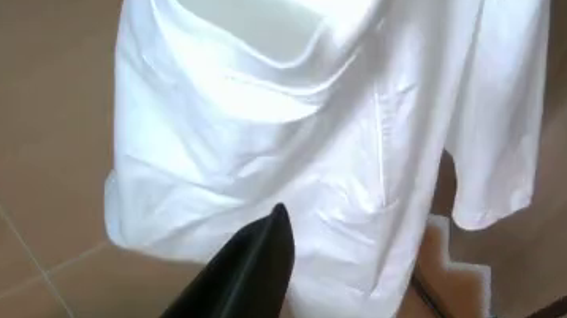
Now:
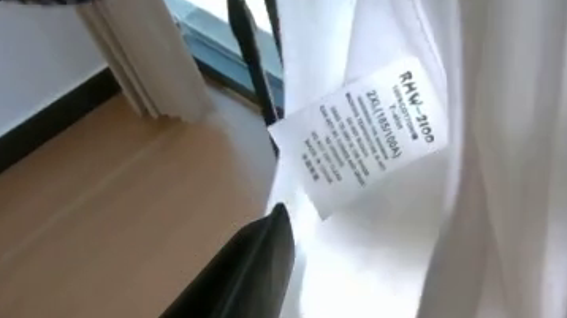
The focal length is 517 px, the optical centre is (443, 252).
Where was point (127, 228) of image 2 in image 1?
[76, 0]
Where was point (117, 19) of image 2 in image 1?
out of view
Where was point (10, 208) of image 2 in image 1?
out of view
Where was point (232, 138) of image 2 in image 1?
out of view
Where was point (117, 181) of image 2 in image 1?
out of view
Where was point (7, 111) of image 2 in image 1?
out of view
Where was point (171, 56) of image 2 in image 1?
out of view
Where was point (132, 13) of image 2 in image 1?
out of view
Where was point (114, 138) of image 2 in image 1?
out of view
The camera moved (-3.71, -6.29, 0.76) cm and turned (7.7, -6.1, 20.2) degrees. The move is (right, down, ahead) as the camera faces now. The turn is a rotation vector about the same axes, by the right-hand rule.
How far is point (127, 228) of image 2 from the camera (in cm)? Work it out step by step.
Same point in image 1: (76, 0)
Lens distortion: too large to triangulate
Depth by eye ≈ 150.2 cm
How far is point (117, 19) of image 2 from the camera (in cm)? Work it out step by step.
Same point in image 1: out of view, so can't triangulate
Depth by eye ≈ 135.9 cm
